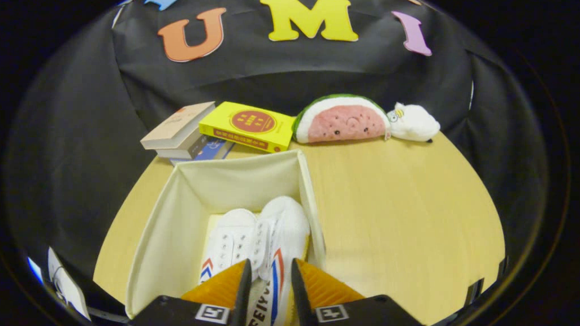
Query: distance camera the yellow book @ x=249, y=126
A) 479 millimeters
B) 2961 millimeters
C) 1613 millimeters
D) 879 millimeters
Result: A
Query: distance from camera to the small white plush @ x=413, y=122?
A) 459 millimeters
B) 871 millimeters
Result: A
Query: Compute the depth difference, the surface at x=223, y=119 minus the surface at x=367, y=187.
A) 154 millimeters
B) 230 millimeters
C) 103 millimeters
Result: C
